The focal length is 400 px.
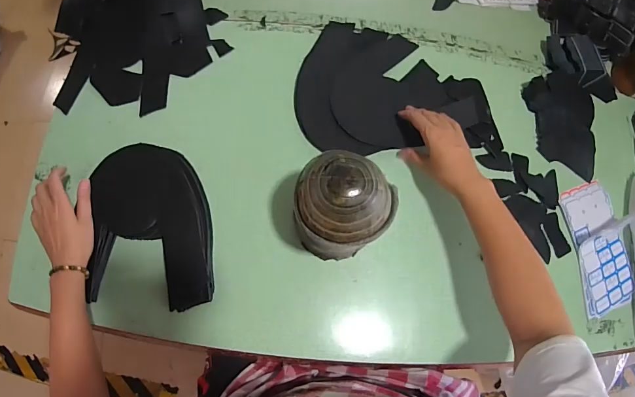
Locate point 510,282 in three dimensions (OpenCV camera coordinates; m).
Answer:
(0.212, 0.091, 0.397)

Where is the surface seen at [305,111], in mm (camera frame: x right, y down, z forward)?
(-17, -129, 586)

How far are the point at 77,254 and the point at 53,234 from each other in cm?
4.4

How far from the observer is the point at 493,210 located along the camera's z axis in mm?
444

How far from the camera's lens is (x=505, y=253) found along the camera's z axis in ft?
1.342

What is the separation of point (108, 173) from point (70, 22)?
33.7cm

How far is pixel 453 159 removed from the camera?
49.1 cm

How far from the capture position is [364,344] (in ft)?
1.624

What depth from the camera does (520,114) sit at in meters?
0.622

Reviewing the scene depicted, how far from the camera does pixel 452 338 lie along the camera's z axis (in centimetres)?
50.7

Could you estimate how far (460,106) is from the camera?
0.600 m

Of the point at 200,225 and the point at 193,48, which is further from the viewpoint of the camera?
the point at 193,48

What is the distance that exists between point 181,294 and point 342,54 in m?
0.439

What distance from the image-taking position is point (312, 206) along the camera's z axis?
0.401m

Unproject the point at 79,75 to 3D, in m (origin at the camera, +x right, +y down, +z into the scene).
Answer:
(-0.402, -0.213, 0.576)

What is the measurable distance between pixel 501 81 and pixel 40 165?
0.791 metres

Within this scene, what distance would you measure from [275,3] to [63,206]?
0.492m

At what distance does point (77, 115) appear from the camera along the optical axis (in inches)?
22.05

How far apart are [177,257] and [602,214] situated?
0.688m
